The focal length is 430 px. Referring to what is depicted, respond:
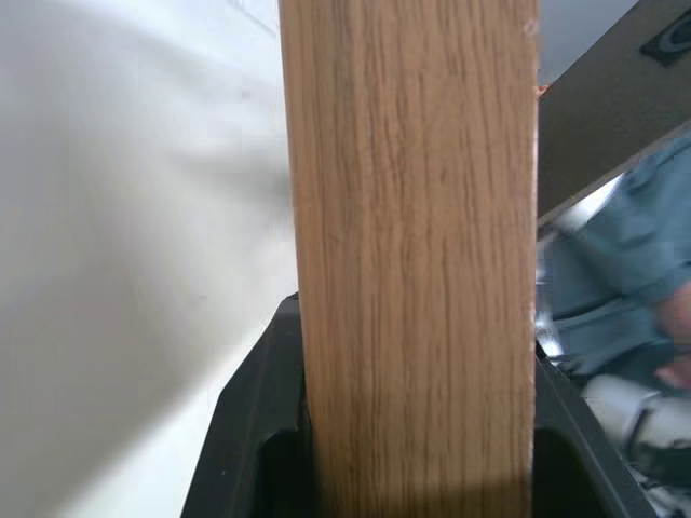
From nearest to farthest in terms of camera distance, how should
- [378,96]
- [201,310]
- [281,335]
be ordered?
[378,96]
[281,335]
[201,310]

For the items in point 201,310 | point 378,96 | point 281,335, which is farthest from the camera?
point 201,310

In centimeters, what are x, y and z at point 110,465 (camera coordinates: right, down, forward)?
(-7.4, 6.5, 13.3)

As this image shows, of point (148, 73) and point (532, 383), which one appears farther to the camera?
point (148, 73)

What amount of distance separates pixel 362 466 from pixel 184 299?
15.2 cm

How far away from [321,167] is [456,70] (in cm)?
2.0

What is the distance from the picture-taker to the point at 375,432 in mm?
56

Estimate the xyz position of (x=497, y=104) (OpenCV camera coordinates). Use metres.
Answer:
(0.019, -0.019, 0.052)

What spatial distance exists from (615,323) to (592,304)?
5.5 cm

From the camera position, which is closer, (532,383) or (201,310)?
(532,383)

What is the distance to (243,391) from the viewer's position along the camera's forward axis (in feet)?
0.207

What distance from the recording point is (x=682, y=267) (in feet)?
2.639

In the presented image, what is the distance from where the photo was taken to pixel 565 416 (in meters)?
0.061

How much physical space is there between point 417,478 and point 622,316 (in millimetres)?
964

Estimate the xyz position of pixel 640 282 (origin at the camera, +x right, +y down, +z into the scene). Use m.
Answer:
(0.579, 0.042, 0.825)

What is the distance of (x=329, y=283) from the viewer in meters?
0.054

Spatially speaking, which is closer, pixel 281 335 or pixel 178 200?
pixel 281 335

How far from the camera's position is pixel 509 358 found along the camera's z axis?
0.179 feet

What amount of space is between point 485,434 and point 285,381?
2.9 centimetres

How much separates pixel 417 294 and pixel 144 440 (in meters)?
0.136

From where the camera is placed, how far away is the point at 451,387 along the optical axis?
5.5cm

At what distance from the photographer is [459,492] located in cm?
5.6

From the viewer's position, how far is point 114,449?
0.137 meters
